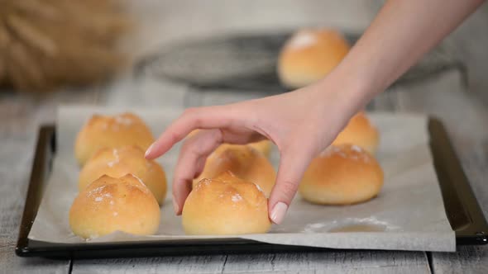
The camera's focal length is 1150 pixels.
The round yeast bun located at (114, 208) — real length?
6.7 centimeters
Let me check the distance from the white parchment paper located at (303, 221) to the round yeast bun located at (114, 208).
15.8 centimeters
